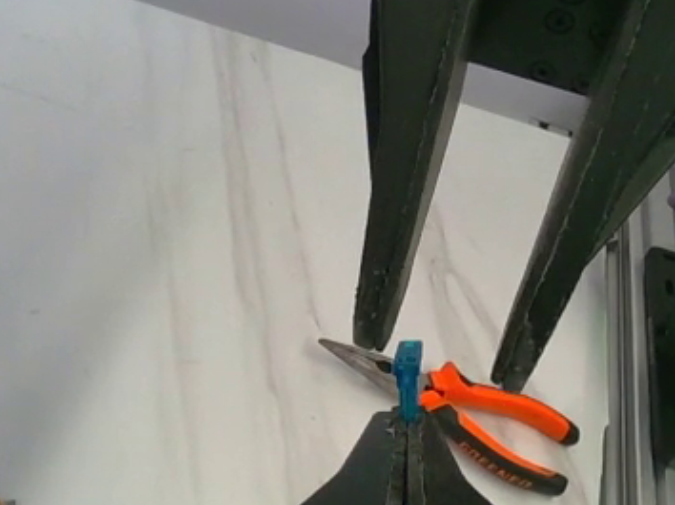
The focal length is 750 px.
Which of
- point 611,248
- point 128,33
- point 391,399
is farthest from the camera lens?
point 128,33

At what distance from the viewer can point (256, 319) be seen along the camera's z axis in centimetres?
46.0

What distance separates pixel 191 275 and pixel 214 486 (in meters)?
0.148

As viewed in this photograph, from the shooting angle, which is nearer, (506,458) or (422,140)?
(422,140)

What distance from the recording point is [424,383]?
423 mm

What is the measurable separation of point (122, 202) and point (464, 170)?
26.2cm

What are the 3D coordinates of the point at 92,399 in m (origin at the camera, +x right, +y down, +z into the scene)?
(-0.130, 0.079, 0.403)

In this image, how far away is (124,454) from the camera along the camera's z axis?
382 millimetres

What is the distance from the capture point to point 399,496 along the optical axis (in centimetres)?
9.8

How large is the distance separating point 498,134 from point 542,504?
1.154 feet

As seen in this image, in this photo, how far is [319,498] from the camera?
9.8cm

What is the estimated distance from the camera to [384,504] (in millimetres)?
95

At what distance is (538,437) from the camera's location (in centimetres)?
42.8

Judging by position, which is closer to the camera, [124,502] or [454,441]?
[124,502]

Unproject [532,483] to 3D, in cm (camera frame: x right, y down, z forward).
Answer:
(10.6, 12.6, 39.0)

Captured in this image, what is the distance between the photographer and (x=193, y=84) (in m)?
0.625

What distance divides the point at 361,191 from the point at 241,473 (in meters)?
0.250

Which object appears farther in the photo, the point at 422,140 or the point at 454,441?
the point at 454,441

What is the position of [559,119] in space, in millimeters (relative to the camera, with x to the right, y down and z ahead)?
(204, -122, 685)

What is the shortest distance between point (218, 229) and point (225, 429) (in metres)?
0.156

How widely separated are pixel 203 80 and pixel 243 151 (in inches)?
3.60

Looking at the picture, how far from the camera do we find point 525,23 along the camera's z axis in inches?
6.35

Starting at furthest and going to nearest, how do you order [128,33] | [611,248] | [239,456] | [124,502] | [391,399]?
[128,33], [611,248], [391,399], [239,456], [124,502]
